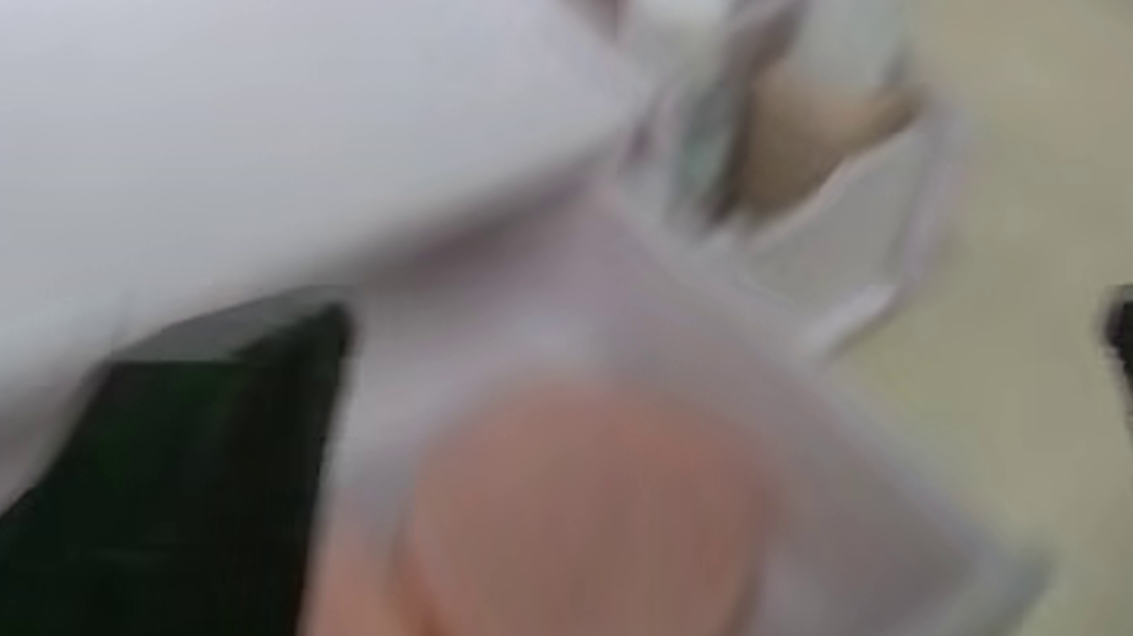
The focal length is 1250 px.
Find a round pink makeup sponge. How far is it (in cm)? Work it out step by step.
Pixel: (587, 533)
Edge pixels: (409, 520), (750, 588)
Apparent size = sqrt((750 - 409)**2 + (588 - 520)**2) = 348 px
True size ~ 5.3 cm
Depth = focal length * true size / apparent size = 1250 * 5.3 / 348 = 19.0 cm
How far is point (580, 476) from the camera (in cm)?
19.9
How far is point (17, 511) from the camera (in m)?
0.065
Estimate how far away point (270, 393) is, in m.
0.078
